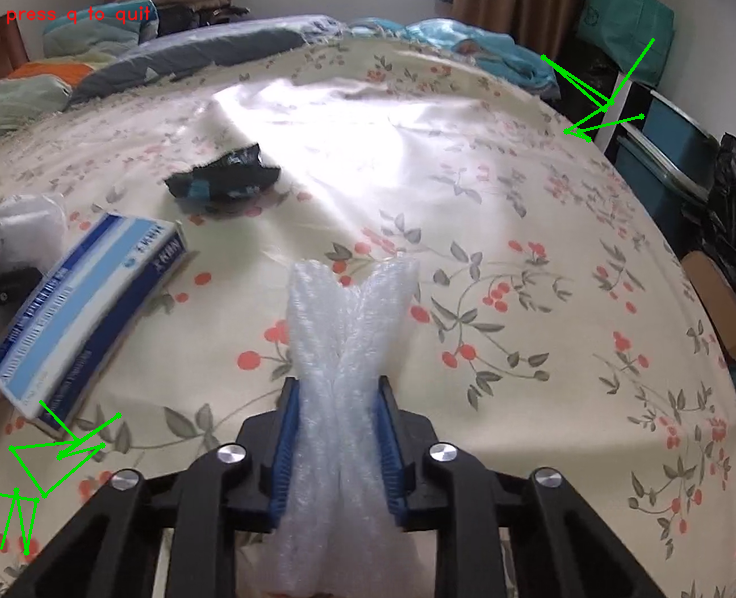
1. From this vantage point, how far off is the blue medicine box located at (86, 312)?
about 12.6 centimeters
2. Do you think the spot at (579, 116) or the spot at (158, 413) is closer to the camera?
the spot at (158, 413)
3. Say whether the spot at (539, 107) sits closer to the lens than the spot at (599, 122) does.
yes
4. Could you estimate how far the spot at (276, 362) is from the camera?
about 14.6 centimeters
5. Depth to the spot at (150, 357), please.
about 14.0 centimeters
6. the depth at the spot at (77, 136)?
about 37.0 centimeters
